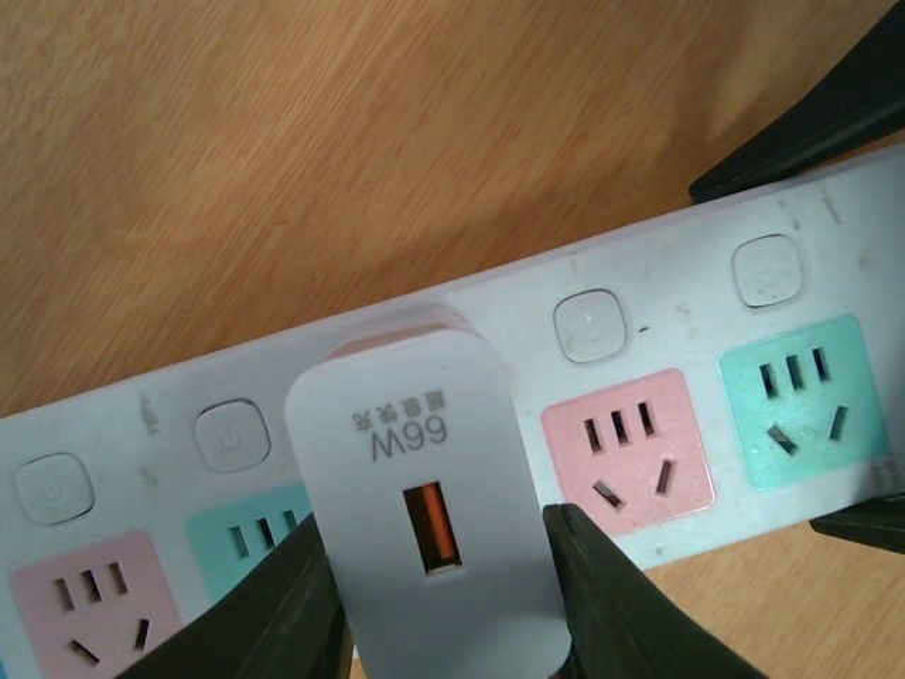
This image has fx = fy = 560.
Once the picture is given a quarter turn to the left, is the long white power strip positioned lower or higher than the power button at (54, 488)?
higher
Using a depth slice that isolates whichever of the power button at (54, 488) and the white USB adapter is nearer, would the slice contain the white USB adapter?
yes
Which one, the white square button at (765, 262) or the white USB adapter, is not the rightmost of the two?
the white USB adapter
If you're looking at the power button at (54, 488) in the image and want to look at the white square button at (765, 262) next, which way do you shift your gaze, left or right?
right
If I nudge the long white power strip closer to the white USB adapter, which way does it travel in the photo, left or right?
left
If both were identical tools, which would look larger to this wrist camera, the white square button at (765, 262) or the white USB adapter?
the white USB adapter
